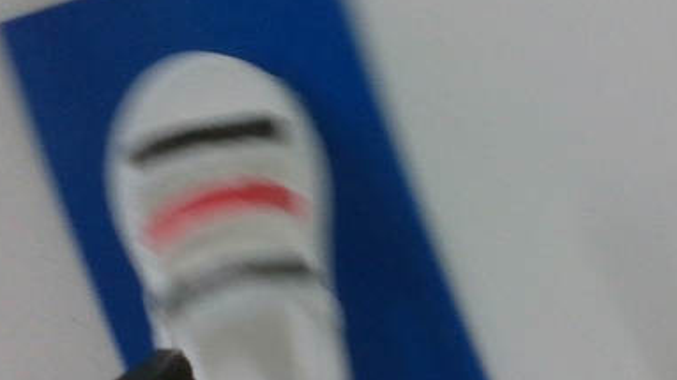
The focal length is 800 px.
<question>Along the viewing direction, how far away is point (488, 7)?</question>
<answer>About 10in.</answer>
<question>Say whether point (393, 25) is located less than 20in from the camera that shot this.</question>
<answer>Yes.</answer>
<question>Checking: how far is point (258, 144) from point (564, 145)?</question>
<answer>About 4in.</answer>
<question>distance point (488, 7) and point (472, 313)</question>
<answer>About 4in.</answer>
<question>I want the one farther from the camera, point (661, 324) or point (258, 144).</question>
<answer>Point (661, 324).</answer>
